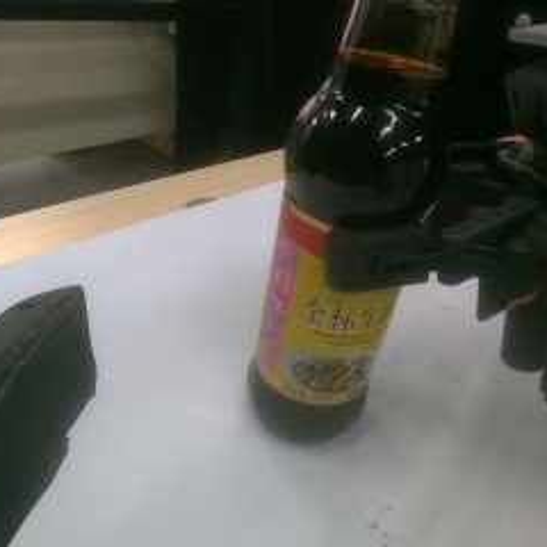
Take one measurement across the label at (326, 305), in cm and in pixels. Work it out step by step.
Real size ≈ 5.3 cm
Edge pixels: (268, 295), (387, 317)
Size in pixels = √((387 - 268)² + (317 - 295)²) = 121 px
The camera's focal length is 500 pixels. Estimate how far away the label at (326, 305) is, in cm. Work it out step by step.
Depth = focal length × real size / size in pixels = 500 × 5.3 / 121 = 21.9 cm
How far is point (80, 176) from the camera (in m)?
1.934
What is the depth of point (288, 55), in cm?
126.4
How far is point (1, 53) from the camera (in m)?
1.280
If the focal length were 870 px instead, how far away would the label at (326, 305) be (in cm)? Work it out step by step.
Depth = focal length × real size / size in pixels = 870 × 5.3 / 121 = 38.1 cm
